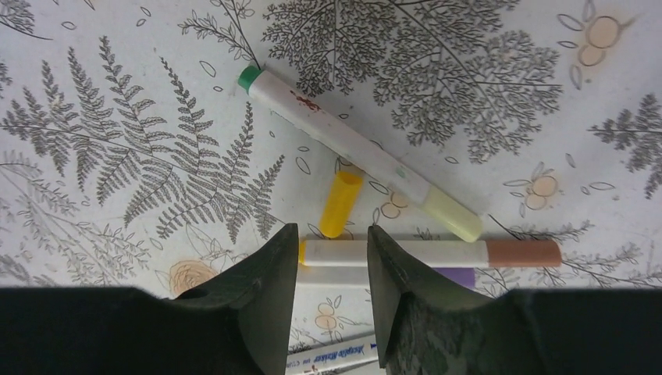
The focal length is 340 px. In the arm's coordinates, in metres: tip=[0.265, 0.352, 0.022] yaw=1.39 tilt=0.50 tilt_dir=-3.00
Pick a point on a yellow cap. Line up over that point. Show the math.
Yellow cap: pixel (340, 204)
Going straight down, the gripper lands at: (336, 218)
Error right in the image: about 0.002 m
Error up in the image: about 0.007 m
Image right, in the arm's axes = (cos(yaw), sin(yaw)) = (cos(1.39), sin(1.39)) = (0.180, 0.984)
Image up, in the arm's axes = (-sin(yaw), cos(yaw)) = (-0.984, 0.180)
Move = error right * image right + error up * image up = 0.002 * (0.180, 0.984) + 0.007 * (-0.984, 0.180) = (-0.007, 0.003) m
New position = tip + move = (0.265, 0.352) + (-0.007, 0.003) = (0.258, 0.355) m
Length of the move = sqrt((-0.007)^2 + 0.003^2) = 0.008 m
Lined up already (within 0.02 m)? 0.008 < 0.02, so yes
